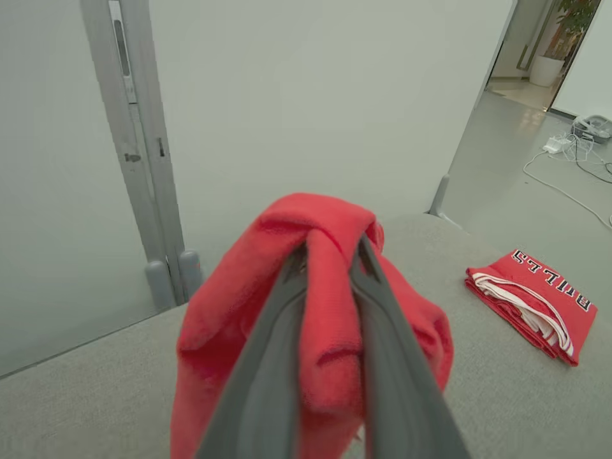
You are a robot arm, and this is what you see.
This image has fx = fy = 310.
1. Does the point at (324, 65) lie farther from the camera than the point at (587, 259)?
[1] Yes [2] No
2
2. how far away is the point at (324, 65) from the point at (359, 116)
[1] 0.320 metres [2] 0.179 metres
2
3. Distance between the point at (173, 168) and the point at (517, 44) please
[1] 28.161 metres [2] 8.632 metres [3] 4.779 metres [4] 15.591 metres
3
